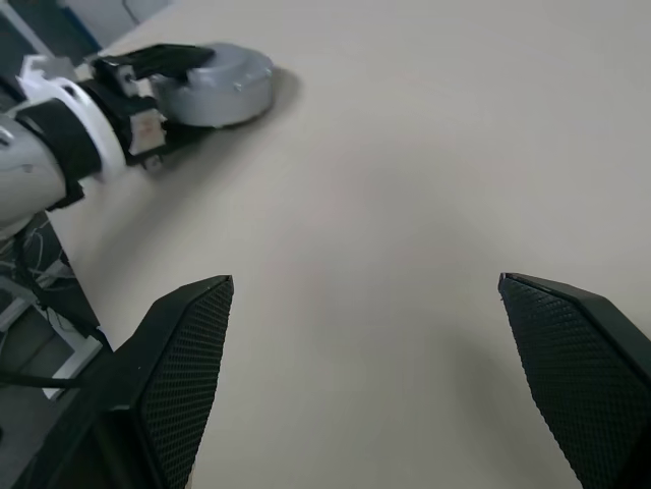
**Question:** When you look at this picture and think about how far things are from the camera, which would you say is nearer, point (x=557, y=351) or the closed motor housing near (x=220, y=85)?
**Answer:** point (x=557, y=351)

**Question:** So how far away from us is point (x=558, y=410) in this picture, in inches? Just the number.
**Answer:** 3.0

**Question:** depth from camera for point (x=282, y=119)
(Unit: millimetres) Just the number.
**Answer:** 281

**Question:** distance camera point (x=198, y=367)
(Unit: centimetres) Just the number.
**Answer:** 7.6

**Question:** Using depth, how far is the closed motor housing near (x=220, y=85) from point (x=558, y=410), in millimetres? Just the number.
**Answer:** 253

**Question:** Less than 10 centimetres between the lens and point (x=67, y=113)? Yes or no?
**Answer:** No.

